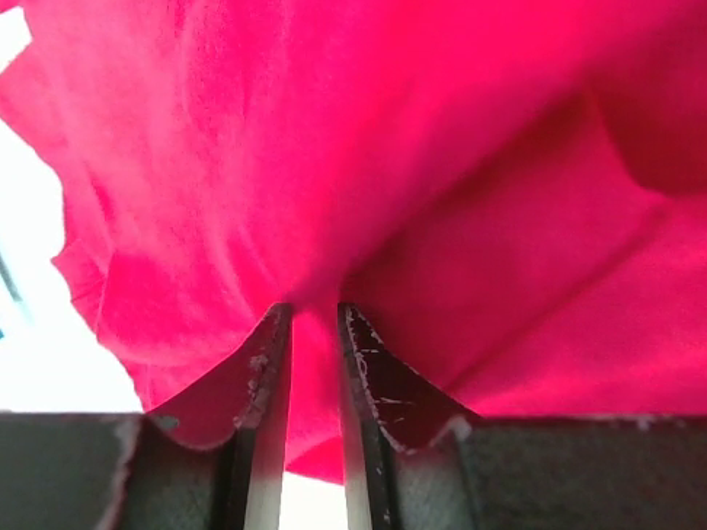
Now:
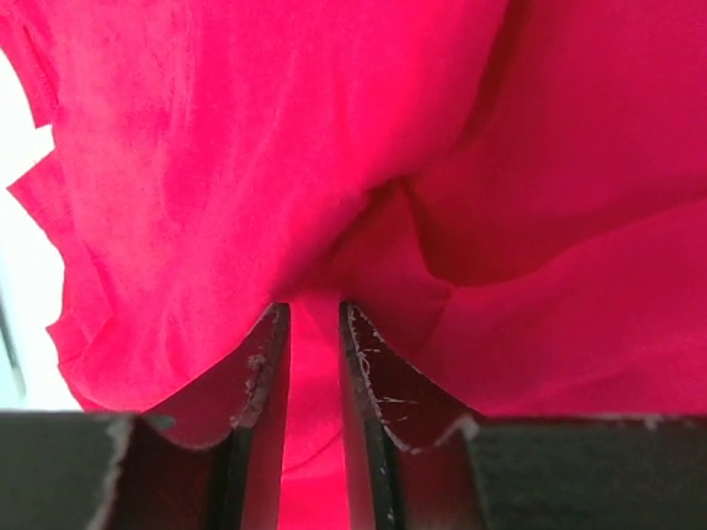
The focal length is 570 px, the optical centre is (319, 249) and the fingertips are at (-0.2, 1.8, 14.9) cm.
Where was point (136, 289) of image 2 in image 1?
[156, 215]
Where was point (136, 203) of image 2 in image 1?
[151, 106]
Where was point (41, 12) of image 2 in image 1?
out of view
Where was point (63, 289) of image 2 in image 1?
[64, 215]
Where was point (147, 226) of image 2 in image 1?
[167, 136]
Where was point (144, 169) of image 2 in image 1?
[162, 59]
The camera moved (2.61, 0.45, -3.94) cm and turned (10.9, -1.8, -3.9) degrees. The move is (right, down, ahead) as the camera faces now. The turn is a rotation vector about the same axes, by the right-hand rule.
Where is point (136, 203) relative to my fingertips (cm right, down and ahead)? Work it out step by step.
Match in image 1: (151, 106)
Lens distortion: small
Without the rotation = (151, 106) rotated by (-10.9, 1.8, 3.9) degrees = (181, 208)
Shift in x = 181 - 136 = 45 px
Pixels from centre = 181 - 319 = -138 px
Depth = (focal length * move right - pixels from centre * move ahead) / shift = (570 * 2.61 - (-138) * (-3.94)) / 45 = (1487.7 - 543.72) / 45 = 943.98 / 45 = 21.0 cm
Right of the camera = (x - centre x) * depth / focal length = (136 - 319) * 21.0 / 570 = -6.7 cm
Down from the camera = (y - centre y) * depth / focal length = (203 - 249) * 21.0 / 570 = -1.7 cm
From the fingertips = (right, down, depth) - fingertips = (-6.7, -1.7, 21.0) - (-0.2, 1.8, 14.9) = (-6.5, -3.5, 6.1) cm
Would the fingertips close on that exact spot? no
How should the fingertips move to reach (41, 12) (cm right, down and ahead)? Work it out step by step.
Match in image 1: out of view, so can't triangulate
Depth by eye ≈ 22.3 cm
Right of the camera ≈ -11.0 cm
Down from the camera ≈ -9.4 cm
From the fingertips = (right, down, depth) - fingertips = (-11.0, -9.4, 22.3) - (-0.2, 1.8, 14.9) = (-10.8, -11.2, 7.4) cm
Would the fingertips close on that exact spot? no
